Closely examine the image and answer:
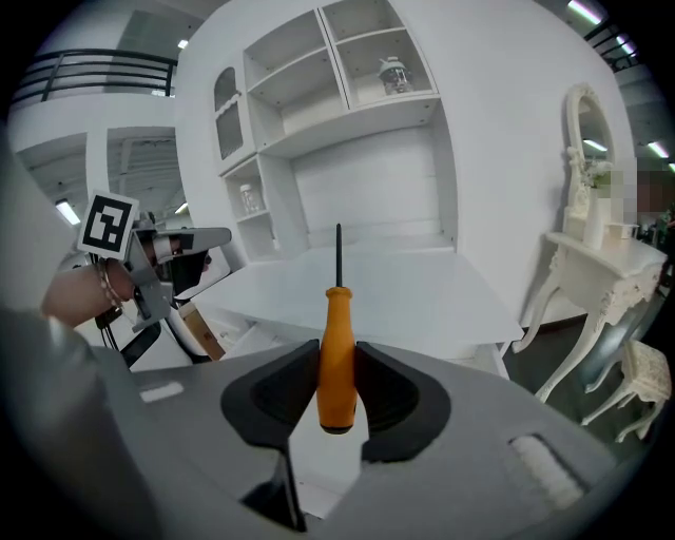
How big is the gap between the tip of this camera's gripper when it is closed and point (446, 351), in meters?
0.290

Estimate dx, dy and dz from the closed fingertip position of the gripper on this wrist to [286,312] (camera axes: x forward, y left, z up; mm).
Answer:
(255, 116, -56)

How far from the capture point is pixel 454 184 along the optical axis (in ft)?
1.306

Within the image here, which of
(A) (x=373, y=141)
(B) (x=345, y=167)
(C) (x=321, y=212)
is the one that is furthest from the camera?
(C) (x=321, y=212)

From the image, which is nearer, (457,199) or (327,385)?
(327,385)

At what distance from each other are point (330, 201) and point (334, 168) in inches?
6.51

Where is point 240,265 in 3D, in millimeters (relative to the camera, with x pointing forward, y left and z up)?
(1222, 816, 13)

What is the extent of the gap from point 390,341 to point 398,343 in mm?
13

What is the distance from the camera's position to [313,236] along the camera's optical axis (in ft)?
2.841

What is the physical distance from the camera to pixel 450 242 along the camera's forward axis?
0.508 metres

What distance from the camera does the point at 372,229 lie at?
74.3cm

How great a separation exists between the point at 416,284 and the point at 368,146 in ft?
2.040

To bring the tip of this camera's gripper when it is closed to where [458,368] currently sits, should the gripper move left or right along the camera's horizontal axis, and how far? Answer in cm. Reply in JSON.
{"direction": "right", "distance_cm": 6.5}

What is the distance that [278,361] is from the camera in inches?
2.86

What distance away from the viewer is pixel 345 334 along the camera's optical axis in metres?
0.105

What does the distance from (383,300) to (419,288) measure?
0.092 m

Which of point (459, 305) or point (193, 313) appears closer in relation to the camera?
point (459, 305)

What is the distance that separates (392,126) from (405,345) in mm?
750

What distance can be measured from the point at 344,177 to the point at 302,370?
77.9 centimetres

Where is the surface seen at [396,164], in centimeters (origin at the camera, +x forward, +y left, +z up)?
(59.6, -25.0, 44.3)

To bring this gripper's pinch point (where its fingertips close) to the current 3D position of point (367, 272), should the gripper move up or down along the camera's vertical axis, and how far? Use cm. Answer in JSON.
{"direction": "up", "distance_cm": 3.5}

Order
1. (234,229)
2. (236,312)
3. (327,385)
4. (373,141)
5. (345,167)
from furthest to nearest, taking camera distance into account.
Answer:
(234,229)
(345,167)
(373,141)
(236,312)
(327,385)

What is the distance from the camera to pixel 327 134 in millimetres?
519

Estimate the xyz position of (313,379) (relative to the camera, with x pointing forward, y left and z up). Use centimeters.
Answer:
(9.6, 1.7, -7.7)

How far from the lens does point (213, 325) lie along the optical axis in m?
0.545

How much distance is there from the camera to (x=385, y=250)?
0.582 m

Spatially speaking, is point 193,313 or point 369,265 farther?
point 193,313
